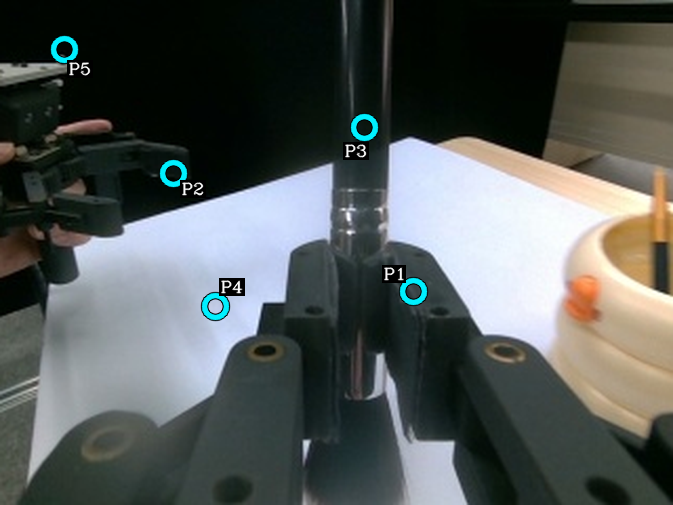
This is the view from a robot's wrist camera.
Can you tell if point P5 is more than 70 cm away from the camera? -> Yes.
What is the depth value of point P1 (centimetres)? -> 8.0 cm.
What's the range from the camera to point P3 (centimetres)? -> 8.0 cm.
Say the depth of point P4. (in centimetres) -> 38.3 cm.
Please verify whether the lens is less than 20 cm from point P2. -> No.
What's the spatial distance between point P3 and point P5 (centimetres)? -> 115.6 cm.
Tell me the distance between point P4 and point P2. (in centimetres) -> 11.5 cm.
